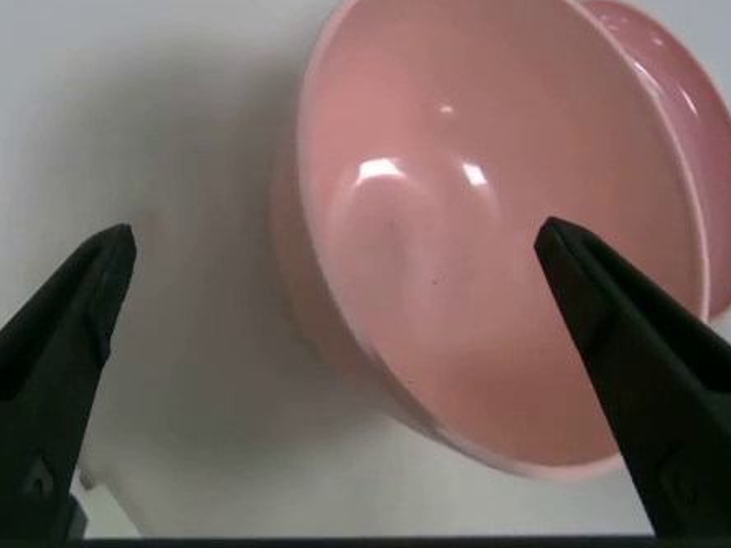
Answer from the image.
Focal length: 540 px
Prompt: closer to camera: pixel <705, 143> or pixel <32, 176>?
Response: pixel <32, 176>

Prompt: closer to camera: pixel <7, 341> or pixel <473, 482>?
Response: pixel <7, 341>

Prompt: closer to camera: pixel <186, 469> or pixel <374, 484>?
Response: pixel <186, 469>

Prompt: Tell me the distance from the viewpoint to pixel <654, 275>.
Response: about 19.3 centimeters

Prompt: Say how far pixel <654, 275> is from pixel <32, 176>.
Response: about 20.7 centimeters

Prompt: In three-dimensional space, how far apart are pixel <705, 143> and pixel <7, 341>?
Response: about 36.5 centimeters

Prompt: Measure how far pixel <473, 482> and pixel <186, 469> are from each other.
Response: about 11.2 centimeters

